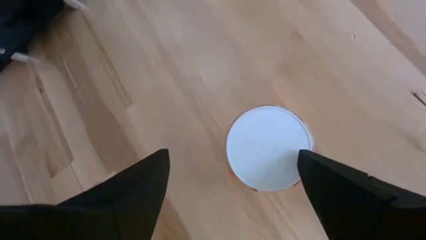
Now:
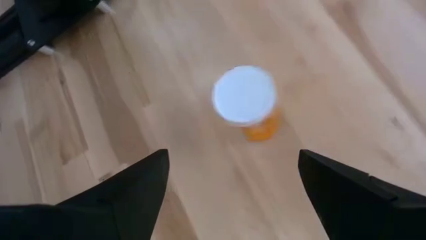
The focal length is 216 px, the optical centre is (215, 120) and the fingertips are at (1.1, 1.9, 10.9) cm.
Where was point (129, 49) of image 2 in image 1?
[105, 46]
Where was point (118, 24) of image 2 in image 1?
[91, 20]
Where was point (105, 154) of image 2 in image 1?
[92, 164]
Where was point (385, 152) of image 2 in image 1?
[407, 133]
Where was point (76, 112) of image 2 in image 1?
[59, 121]
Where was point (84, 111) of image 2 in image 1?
[66, 119]
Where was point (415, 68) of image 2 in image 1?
out of view
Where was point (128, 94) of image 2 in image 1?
[109, 96]
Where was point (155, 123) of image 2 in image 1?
[140, 125]
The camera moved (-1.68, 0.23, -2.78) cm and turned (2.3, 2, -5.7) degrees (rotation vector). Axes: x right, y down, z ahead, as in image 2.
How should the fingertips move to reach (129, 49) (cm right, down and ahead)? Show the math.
Match in image 1: (105, 46)
Lens distortion: small
With the camera's turn undone = (105, 46) rotated by (-2.3, -2, 5.7) degrees = (105, 43)
Disparity in x = 105 - 129 = -24 px
Pixels from centre = 105 - 215 = -110 px
Depth = (focal length · move right - pixels from centre · move ahead) / disparity = (216 · (-1.68) - (-110) · (-2.78)) / (-24) = (-362.88 - 305.8) / (-24) = -668.68 / (-24) = 27.9 cm
Right of the camera = (x - centre x) · depth / focal length = (129 - 215) · 27.9 / 216 = -11.1 cm
Down from the camera = (y - centre y) · depth / focal length = (49 - 120) · 27.9 / 216 = -9.2 cm
From the fingertips = (right, down, depth) - fingertips = (-11.1, -9.2, 27.9) - (1.1, 1.9, 10.9) = (-12.2, -11.1, 17.0) cm
Would closing now pinch that exact spot? no
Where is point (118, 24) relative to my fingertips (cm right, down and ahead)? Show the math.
Match in image 1: (91, 20)
Lens distortion: small
With the camera's turn undone = (91, 20) rotated by (-2.3, -2, 5.7) degrees = (93, 16)
Disparity in x = 93 - 118 = -25 px
Pixels from centre = 93 - 215 = -122 px
Depth = (focal length · move right - pixels from centre · move ahead) / disparity = (216 · (-1.68) - (-122) · (-2.78)) / (-25) = (-362.88 - 339.16) / (-25) = -702.04 / (-25) = 28.1 cm
Right of the camera ≈ -12.8 cm
Down from the camera ≈ -12.7 cm
From the fingertips = (right, down, depth) - fingertips = (-12.8, -12.7, 28.1) - (1.1, 1.9, 10.9) = (-13.9, -14.6, 17.2) cm
Would closing now pinch that exact spot? no
